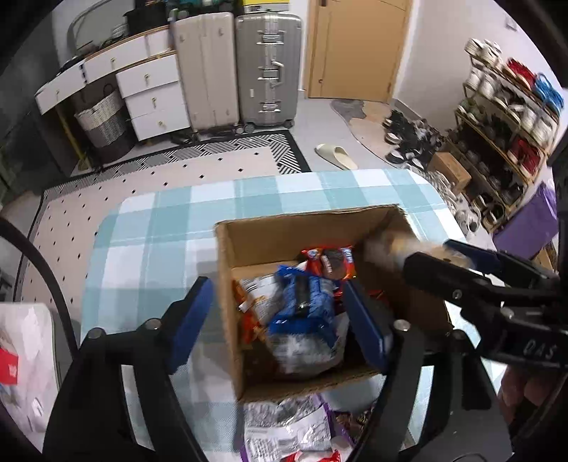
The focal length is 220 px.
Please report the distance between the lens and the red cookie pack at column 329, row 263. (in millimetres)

259

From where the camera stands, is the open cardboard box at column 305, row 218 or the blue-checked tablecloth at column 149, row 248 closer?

open cardboard box

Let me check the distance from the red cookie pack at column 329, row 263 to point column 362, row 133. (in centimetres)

154.1

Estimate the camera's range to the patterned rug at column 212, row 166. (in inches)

45.5

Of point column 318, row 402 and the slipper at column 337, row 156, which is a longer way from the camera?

slipper at column 337, row 156

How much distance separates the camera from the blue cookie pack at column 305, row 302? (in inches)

7.5

